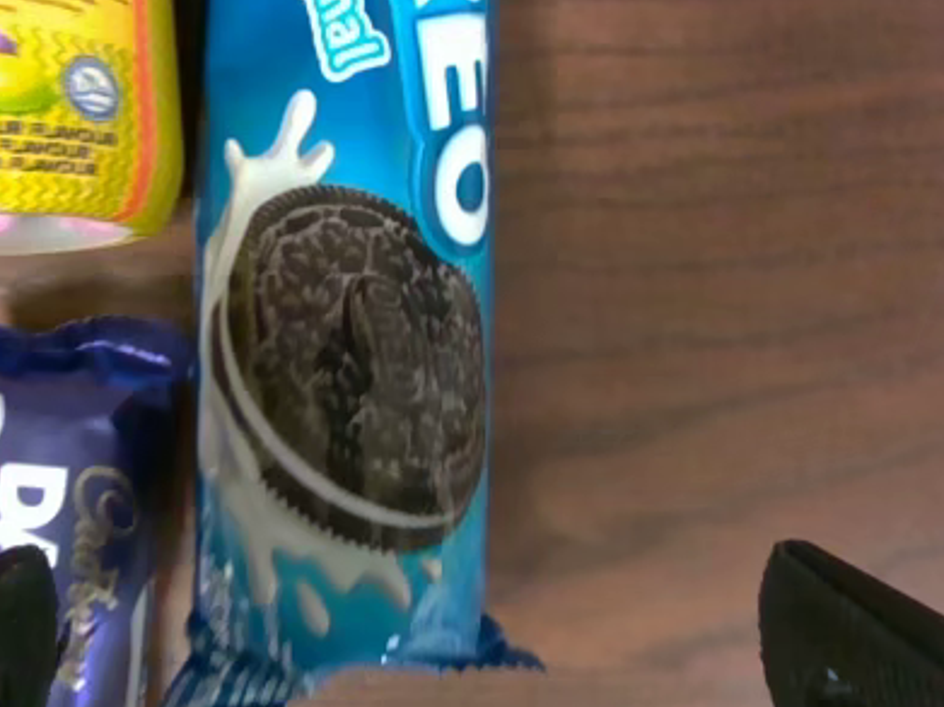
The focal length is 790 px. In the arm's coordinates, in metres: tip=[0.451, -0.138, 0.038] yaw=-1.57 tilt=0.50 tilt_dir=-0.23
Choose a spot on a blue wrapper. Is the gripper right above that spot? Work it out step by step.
Blue wrapper: at (68, 421)
Going straight down, the gripper lands at: (390, 595)
Error right in the picture ~ -0.046 m
Error up in the picture ~ 0.020 m
Picture right, in the arm's axes = (cos(yaw), sin(yaw)) = (cos(-1.57), sin(-1.57)) = (0.001, -1.000)
Picture up, in the arm's axes = (-sin(yaw), cos(yaw)) = (1.000, 0.001)
Move = error right * picture right + error up * picture up = -0.046 * (0.001, -1.000) + 0.020 * (1.000, 0.001) = (0.020, 0.046) m
Target = tip + move = (0.451, -0.138) + (0.020, 0.046) = (0.471, -0.092) m
Length of the move = sqrt(0.020**2 + 0.046**2) = 0.050 m
Lined up (within 0.02 m)? 0.050 >= 0.02, so no
